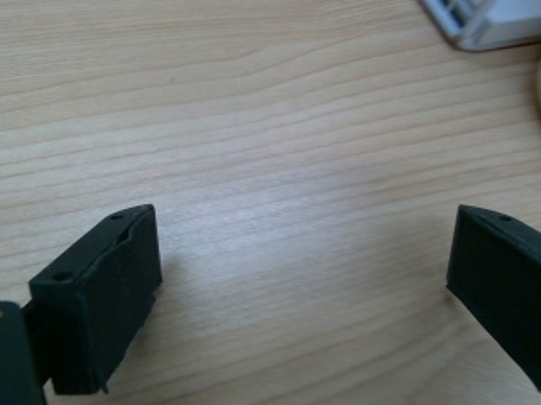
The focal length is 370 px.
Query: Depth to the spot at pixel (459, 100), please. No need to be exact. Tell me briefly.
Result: I'd say 136 mm.
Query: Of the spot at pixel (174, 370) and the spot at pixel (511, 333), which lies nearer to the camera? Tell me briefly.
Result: Going with the spot at pixel (511, 333).
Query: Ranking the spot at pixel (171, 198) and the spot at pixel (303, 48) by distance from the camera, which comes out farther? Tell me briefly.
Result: Looks like the spot at pixel (303, 48).
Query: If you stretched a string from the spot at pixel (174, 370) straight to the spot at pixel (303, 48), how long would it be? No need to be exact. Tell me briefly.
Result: That's roughly 123 mm.
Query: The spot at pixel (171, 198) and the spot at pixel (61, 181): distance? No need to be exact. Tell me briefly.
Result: Around 36 mm.
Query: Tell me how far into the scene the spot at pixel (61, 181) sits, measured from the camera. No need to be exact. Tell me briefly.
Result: I'd say 115 mm.
